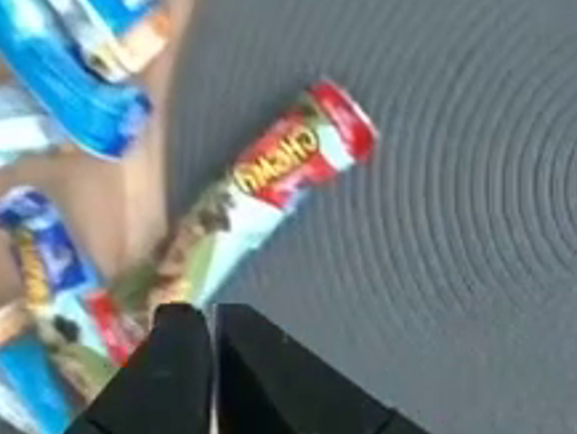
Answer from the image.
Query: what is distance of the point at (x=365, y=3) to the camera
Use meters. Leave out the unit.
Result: 0.33
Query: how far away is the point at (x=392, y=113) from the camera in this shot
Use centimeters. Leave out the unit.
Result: 34
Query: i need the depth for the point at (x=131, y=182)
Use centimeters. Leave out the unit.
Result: 35
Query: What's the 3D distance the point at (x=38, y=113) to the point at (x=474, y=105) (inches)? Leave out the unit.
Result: 7
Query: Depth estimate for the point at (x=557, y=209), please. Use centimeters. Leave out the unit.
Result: 34
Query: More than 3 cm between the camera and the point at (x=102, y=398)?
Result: yes
